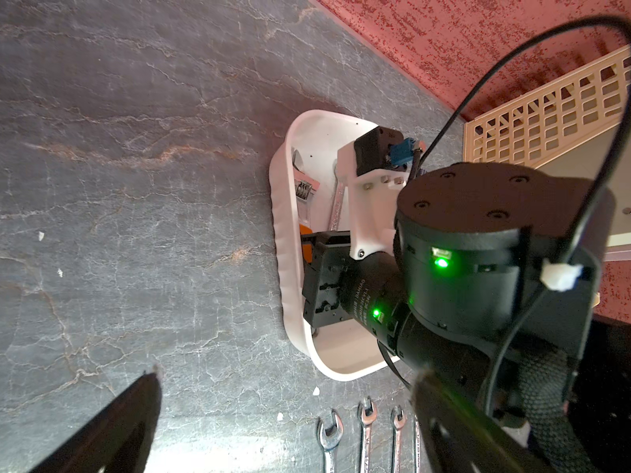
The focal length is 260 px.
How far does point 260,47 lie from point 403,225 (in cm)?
30.3

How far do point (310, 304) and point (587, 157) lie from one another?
1.508 ft

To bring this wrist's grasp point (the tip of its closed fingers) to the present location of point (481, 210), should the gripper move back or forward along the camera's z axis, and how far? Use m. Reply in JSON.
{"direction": "forward", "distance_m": 0.025}

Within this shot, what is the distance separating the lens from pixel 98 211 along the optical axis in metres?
0.20

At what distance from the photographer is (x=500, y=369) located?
136 millimetres

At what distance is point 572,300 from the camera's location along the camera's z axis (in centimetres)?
10.5

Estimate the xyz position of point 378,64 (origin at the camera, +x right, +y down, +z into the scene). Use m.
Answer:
(0.101, -0.264, 0.447)

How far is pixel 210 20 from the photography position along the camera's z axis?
28.4 centimetres

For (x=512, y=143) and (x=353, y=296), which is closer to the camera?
(x=353, y=296)

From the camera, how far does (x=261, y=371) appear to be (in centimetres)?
27.0

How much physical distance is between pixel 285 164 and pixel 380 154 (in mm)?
92

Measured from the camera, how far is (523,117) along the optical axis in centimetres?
49.4

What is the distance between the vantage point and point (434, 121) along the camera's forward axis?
52.2 cm

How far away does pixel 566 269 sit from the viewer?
0.329ft

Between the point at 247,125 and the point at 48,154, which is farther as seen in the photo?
the point at 247,125

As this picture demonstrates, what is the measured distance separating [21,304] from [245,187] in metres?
0.20

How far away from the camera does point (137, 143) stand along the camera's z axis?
8.92 inches

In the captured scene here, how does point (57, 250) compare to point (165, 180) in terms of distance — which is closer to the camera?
point (57, 250)

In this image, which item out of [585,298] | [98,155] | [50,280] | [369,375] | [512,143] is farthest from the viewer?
[512,143]

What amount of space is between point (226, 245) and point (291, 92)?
0.672 feet

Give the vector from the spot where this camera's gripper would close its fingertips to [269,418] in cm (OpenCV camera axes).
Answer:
(-3.8, 12.3, 17.3)

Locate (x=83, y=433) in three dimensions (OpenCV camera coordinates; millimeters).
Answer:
(-59, 47, 62)

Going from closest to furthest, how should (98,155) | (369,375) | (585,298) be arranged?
(585,298) → (98,155) → (369,375)

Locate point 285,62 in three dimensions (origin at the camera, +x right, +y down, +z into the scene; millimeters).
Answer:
(-40, -210, 337)

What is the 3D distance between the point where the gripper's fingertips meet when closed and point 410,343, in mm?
102

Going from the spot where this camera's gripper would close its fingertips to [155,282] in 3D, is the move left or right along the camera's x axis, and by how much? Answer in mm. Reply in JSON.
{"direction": "left", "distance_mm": 133}

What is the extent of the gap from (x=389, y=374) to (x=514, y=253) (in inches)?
12.36
